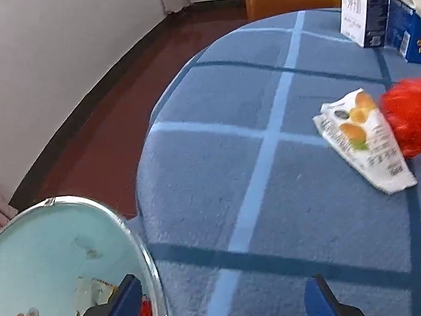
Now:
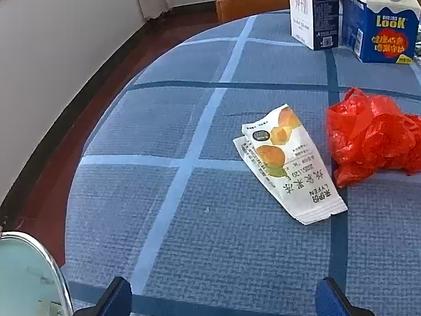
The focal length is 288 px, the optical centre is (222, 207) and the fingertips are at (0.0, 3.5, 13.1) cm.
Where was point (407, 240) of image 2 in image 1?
out of view
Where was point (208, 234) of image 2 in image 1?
[303, 198]
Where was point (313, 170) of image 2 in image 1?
[389, 147]
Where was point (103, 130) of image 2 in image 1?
[175, 101]
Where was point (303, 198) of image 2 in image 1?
[383, 171]
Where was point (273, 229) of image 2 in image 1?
[360, 196]
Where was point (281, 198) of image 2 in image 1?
[365, 169]
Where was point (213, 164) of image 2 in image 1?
[296, 137]
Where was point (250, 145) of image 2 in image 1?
[331, 123]
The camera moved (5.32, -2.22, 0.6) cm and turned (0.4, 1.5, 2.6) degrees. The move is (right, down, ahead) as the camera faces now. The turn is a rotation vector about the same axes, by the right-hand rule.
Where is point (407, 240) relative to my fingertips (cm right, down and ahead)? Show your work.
Match in image 1: out of view, so can't triangulate
Estimated depth ~ 14.5 cm
Right of the camera ~ 11.0 cm
Down from the camera ~ 2.0 cm
From the fingertips = (right, down, depth) - fingertips = (11.0, 2.0, 14.5) - (0.0, 3.5, 13.1) = (11.0, -1.5, 1.4) cm
Between the fingers? no
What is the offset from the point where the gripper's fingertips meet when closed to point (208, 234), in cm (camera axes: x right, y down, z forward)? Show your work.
Match in image 1: (303, 198)
Lens distortion: small
Corrected for the turn = (303, 198) rotated by (-0.4, -1.5, -2.6) degrees = (294, 197)
Disparity in x = 294 - 208 = 86 px
Pixels from centre = 294 - 222 = 72 px
Depth = (focal length * move right - pixels from centre * move ahead) / disparity = (288 * 5.32 - 72 * 0.6) / 86 = (1532.16 - 43.2) / 86 = 1488.96 / 86 = 17.3 cm
Right of the camera = (x - centre x) * depth / focal length = (208 - 222) * 17.3 / 288 = -0.8 cm
Down from the camera = (y - centre y) * depth / focal length = (234 - 207) * 17.3 / 288 = 1.6 cm
From the fingertips = (right, down, depth) - fingertips = (-0.8, 1.6, 17.3) - (0.0, 3.5, 13.1) = (-0.8, -1.9, 4.2) cm
Between the fingers? no
